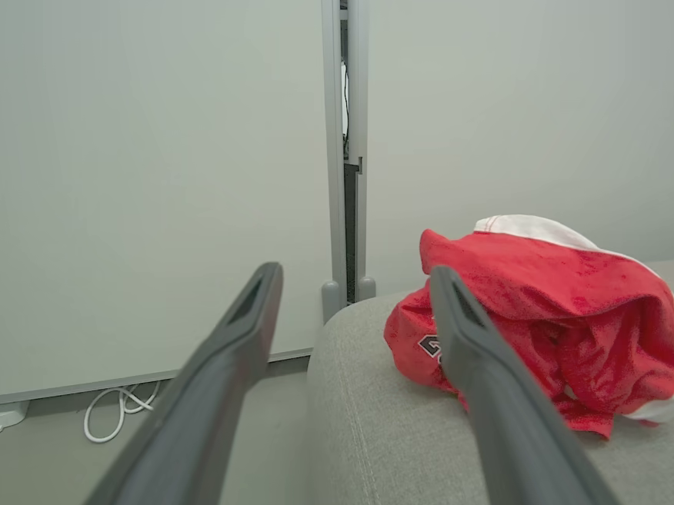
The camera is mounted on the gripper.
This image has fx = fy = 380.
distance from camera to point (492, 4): 65 cm.
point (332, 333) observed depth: 48 cm.
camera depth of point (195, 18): 59 cm.
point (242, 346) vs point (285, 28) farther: Point (285, 28).
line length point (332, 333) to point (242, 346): 40 cm.
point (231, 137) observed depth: 66 cm.
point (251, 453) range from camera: 70 cm.
